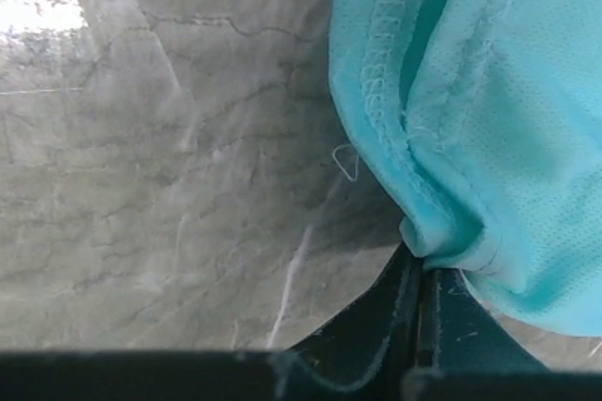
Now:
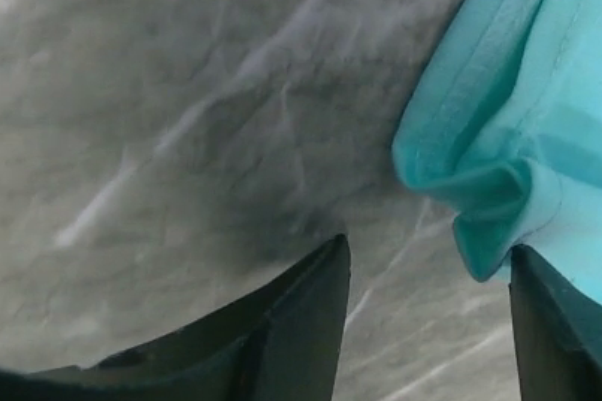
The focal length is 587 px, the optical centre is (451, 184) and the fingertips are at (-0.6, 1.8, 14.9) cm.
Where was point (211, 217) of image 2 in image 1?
[69, 128]
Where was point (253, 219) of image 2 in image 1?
[124, 129]
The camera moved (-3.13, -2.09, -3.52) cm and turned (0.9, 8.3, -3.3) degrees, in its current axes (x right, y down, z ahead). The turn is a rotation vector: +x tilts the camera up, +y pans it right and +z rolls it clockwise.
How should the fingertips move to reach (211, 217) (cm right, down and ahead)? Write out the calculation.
In image 1: (69, 128)
Lens distortion: small
Corrected for the turn = (69, 128) rotated by (-0.9, -8.3, 3.3) degrees = (-60, 104)
Parallax in x = -60 - 211 = -271 px
Pixels from centre = -60 - 451 = -511 px
Depth = (focal length * move right - pixels from centre * move ahead) / parallax = (587 * (-3.13) - (-511) * (-3.52)) / (-271) = (-1837.31 - 1798.72) / (-271) = -3636.03 / (-271) = 13.4 cm
Right of the camera = (x - centre x) * depth / focal length = (211 - 451) * 13.4 / 587 = -5.5 cm
Down from the camera = (y - centre y) * depth / focal length = (217 - 184) * 13.4 / 587 = 0.8 cm
Offset = (right, down, depth) - fingertips = (-5.5, 0.8, 13.4) - (-0.6, 1.8, 14.9) = (-4.9, -1.0, -1.5) cm
Is that point where the fingertips would close? no
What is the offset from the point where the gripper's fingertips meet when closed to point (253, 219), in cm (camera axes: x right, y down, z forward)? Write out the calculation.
In image 1: (124, 129)
Lens distortion: small
Corrected for the turn = (124, 129) rotated by (-0.9, -8.3, 3.3) degrees = (7, 110)
Parallax in x = 7 - 253 = -246 px
Pixels from centre = 7 - 451 = -444 px
Depth = (focal length * move right - pixels from centre * move ahead) / parallax = (587 * (-3.13) - (-444) * (-3.52)) / (-246) = (-1837.31 - 1562.88) / (-246) = -3400.19 / (-246) = 13.8 cm
Right of the camera = (x - centre x) * depth / focal length = (253 - 451) * 13.8 / 587 = -4.7 cm
Down from the camera = (y - centre y) * depth / focal length = (219 - 184) * 13.8 / 587 = 0.8 cm
Offset = (right, down, depth) - fingertips = (-4.7, 0.8, 13.8) - (-0.6, 1.8, 14.9) = (-4.1, -1.0, -1.1) cm
Is that point where the fingertips would close? maybe
